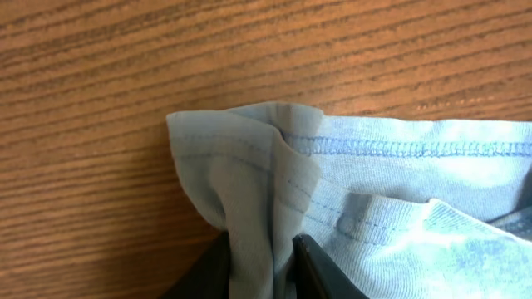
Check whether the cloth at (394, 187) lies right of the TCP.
yes
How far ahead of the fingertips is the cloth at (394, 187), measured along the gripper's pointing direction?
1.3 cm
